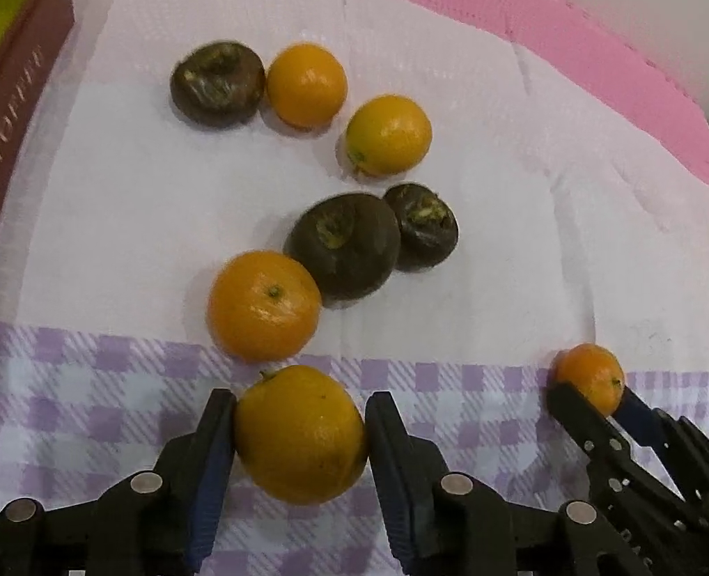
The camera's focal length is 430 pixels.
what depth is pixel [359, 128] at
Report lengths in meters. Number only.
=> 0.173
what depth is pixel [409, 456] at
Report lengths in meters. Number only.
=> 0.087
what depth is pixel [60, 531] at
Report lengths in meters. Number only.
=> 0.057
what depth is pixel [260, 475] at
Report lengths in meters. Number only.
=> 0.104
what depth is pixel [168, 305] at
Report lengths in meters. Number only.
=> 0.147
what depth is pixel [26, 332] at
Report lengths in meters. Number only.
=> 0.123
